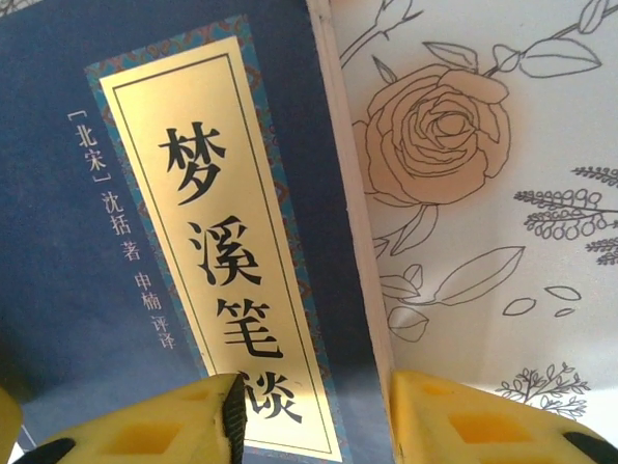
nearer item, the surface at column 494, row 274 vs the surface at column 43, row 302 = The surface at column 494, row 274.
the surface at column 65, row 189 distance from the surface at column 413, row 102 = 77 mm.
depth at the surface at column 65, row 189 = 91 mm.
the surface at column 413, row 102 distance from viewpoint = 74 mm.
